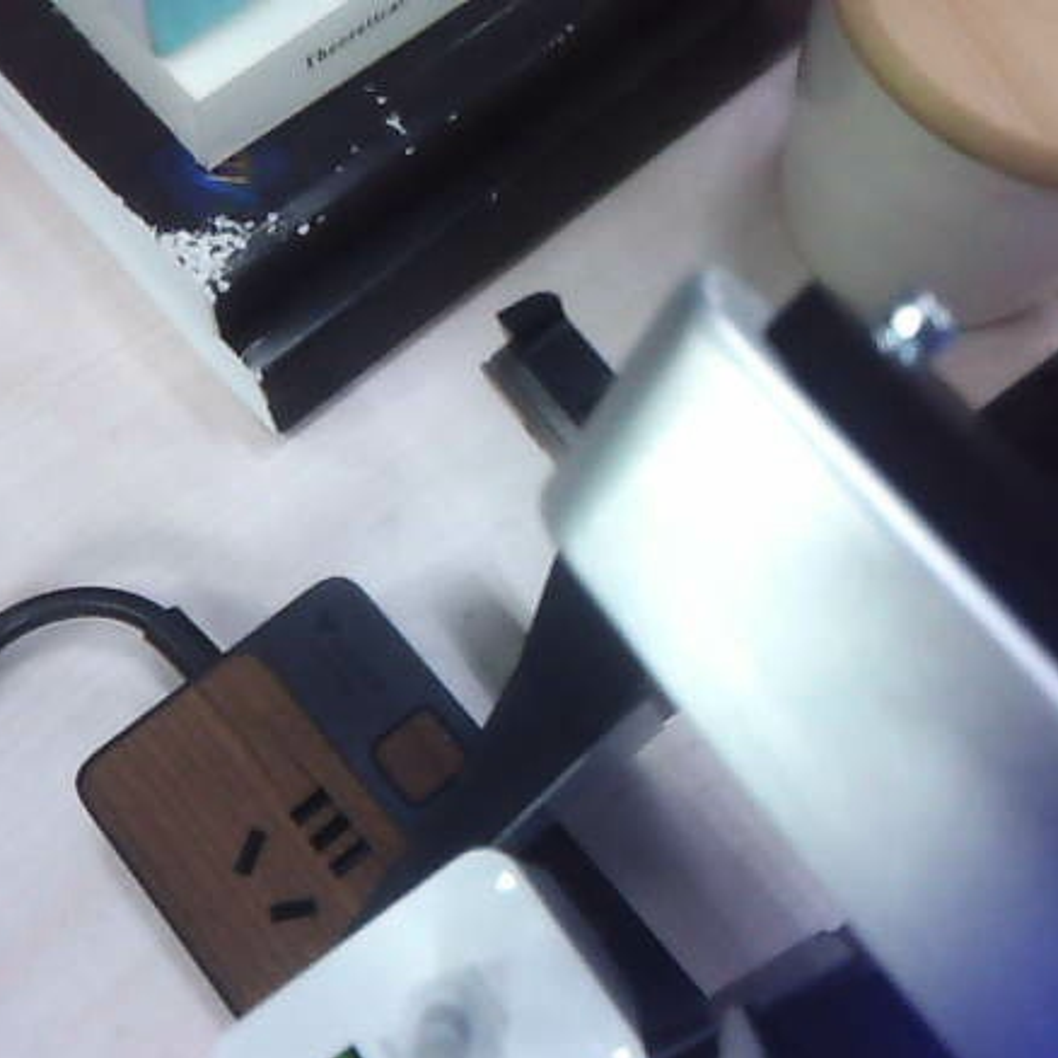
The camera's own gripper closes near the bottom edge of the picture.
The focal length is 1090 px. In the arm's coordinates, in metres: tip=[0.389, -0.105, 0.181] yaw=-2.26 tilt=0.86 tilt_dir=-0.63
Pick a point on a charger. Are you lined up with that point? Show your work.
Charger: at (438, 1027)
Where the gripper would land if lowered vertically: (356, 1012)
Offset right in the picture ≈ 0.010 m
Offset up in the picture ≈ -0.002 m
Picture right, in the arm's axes = (cos(yaw), sin(yaw)) = (cos(-2.26), sin(-2.26)) = (-0.636, -0.772)
Picture up, in the arm's axes = (-sin(yaw), cos(yaw)) = (0.772, -0.636)
Move = offset right × picture right + offset up × picture up = 0.010 × (-0.636, -0.772) + (-0.002) × (0.772, -0.636) = (-0.008, -0.006) m
Target = tip + move = (0.389, -0.105) + (-0.008, -0.006) = (0.381, -0.111) m
Distance to move = √((-0.008)² + (-0.006)²) = 0.010 m
Lined up (within 0.02 m)? 0.010 < 0.02, so yes
